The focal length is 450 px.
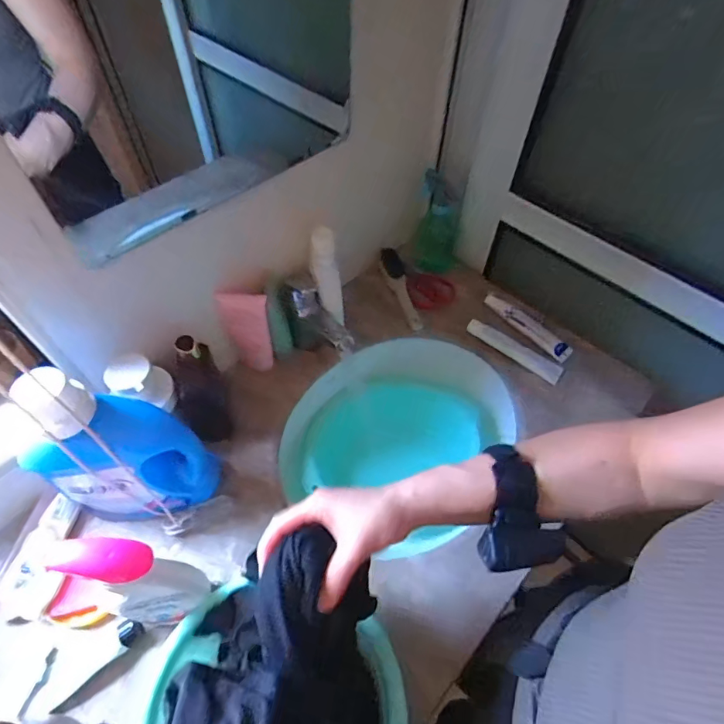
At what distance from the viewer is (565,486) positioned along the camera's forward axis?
1.309 feet

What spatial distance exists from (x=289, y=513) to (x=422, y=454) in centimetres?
40.0

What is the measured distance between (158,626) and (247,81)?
1.168 m

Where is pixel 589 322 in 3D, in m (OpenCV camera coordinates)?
(0.419, -0.073, 0.832)

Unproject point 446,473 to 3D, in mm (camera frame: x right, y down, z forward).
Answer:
(77, 102, 412)

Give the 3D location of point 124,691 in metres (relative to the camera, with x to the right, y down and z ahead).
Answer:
(-0.269, 0.372, 0.510)

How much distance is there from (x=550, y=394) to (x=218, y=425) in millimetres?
546

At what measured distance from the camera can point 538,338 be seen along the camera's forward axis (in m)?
0.821

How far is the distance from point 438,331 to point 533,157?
328mm

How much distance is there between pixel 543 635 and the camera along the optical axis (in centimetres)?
42.2

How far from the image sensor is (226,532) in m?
0.627

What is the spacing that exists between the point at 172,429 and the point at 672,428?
51.2cm

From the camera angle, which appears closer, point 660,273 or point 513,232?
point 660,273

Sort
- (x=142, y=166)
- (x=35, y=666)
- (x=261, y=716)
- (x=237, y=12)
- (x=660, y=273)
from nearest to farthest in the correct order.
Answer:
(x=261, y=716) → (x=35, y=666) → (x=660, y=273) → (x=237, y=12) → (x=142, y=166)

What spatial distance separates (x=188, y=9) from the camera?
44.14 inches

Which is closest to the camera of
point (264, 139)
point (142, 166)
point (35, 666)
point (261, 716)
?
point (261, 716)

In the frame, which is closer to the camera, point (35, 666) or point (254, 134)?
point (35, 666)

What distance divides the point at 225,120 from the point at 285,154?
0.230 m

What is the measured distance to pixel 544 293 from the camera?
2.813 feet

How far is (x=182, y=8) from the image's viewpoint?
1.119 metres

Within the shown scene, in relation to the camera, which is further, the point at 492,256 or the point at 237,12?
the point at 237,12

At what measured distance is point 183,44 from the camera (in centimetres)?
119.3

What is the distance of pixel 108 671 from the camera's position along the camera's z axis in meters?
0.516
